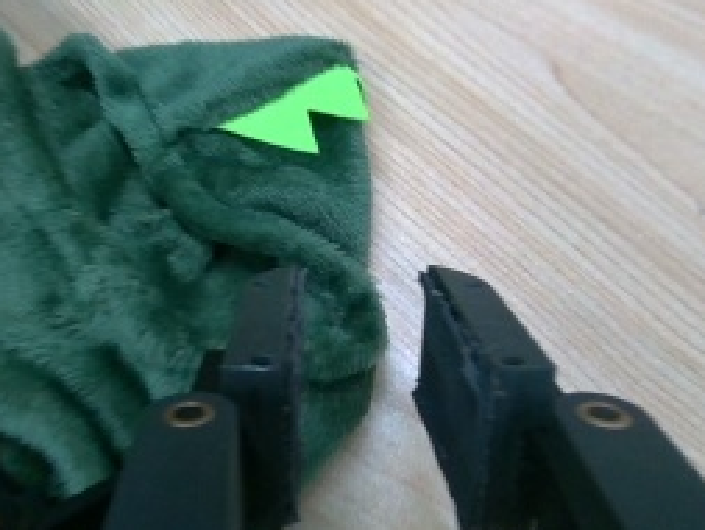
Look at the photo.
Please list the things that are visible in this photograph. The photograph shows a dark green plush fabric item with bright green pointed pieces, a surface with a wood-grain pattern, and two black gripper fingers.
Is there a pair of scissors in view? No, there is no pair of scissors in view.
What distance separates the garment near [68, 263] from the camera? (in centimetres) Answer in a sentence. That's 11.8 cm.
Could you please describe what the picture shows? The picture shows a black two-fingered gripper positioned over the edge of a soft, dark green fabric item with bright green triangular points, which rests on a light wood-grain surface.
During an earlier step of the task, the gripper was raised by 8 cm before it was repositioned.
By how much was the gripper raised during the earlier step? By 8 cm.
